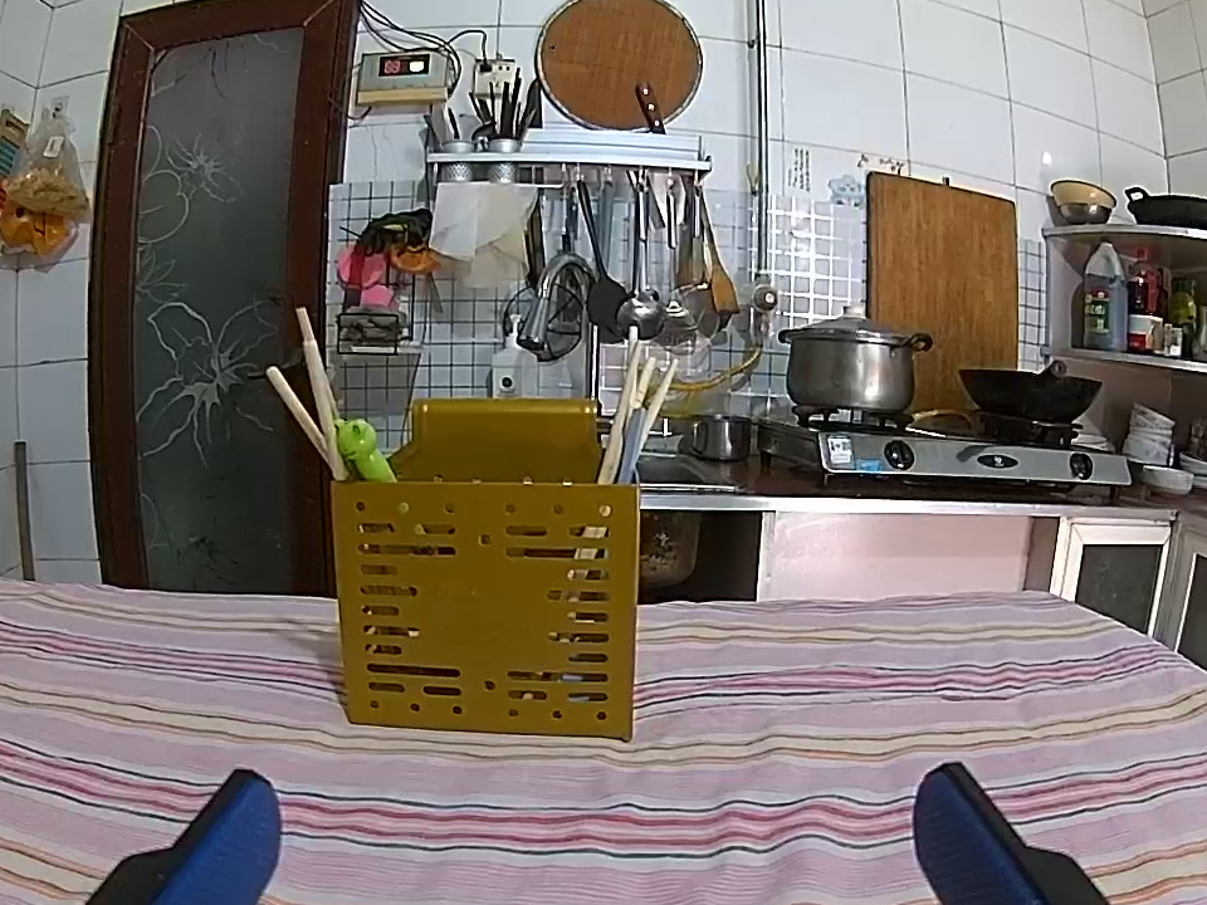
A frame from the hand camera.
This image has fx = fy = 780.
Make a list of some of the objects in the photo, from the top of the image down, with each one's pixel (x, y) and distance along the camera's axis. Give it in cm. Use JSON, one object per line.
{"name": "rectangular wooden cutting board", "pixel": [942, 262], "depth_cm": 164.4}
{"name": "metal ladle", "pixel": [643, 312], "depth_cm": 150.4}
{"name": "silver cooking pot", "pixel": [851, 362], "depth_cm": 129.5}
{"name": "black wok", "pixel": [1051, 395], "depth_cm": 131.6}
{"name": "green utensil", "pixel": [357, 443], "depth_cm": 35.0}
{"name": "silver gas stove", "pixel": [832, 449], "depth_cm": 122.1}
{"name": "yellow utensil holder", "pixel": [470, 605], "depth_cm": 37.7}

